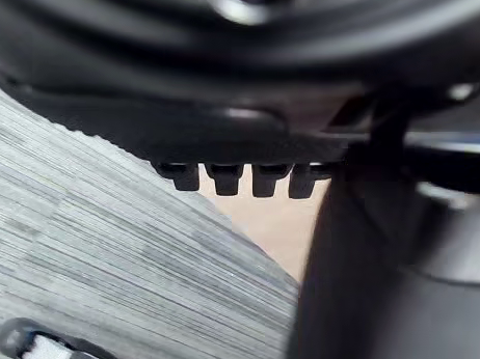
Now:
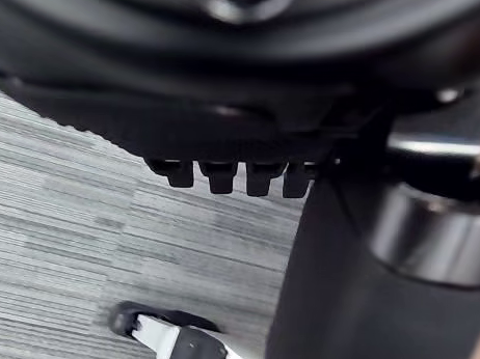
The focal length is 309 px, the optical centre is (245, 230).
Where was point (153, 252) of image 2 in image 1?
[67, 270]
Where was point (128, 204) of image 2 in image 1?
[50, 213]
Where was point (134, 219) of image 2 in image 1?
[53, 230]
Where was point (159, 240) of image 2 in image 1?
[77, 257]
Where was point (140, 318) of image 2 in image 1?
[38, 338]
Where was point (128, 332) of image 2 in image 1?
[19, 354]
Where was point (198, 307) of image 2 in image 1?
[107, 336]
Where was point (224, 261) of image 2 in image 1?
[145, 291]
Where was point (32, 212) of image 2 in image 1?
out of view
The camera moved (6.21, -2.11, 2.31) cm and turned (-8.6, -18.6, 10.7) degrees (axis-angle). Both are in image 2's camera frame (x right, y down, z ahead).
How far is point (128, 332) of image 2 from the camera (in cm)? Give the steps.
In image 1: (19, 354)
Lens distortion: small
Without the rotation = (19, 354) rotated by (8.6, 18.6, -10.7) degrees = (170, 313)
Disparity in x = 170 - 128 = 42 px
Pixels from centre = 170 - 245 = -75 px
Depth = (focal length × move right - pixels from centre × move ahead) / disparity = (309 × 6.21 - (-75) × 2.31) / 42 = (1918.89 - (-173.25)) / 42 = 2092.14 / 42 = 49.8 cm
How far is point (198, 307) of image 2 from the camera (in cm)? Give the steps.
In image 1: (107, 336)
Lens distortion: small
Without the rotation = (107, 336) rotated by (8.6, 18.6, -10.7) degrees = (233, 293)
Disparity in x = 233 - 198 = 35 px
Pixels from centre = 233 - 245 = -12 px
Depth = (focal length × move right - pixels from centre × move ahead) / disparity = (309 × 6.21 - (-12) × 2.31) / 35 = (1918.89 - (-27.72)) / 35 = 1946.61 / 35 = 55.6 cm
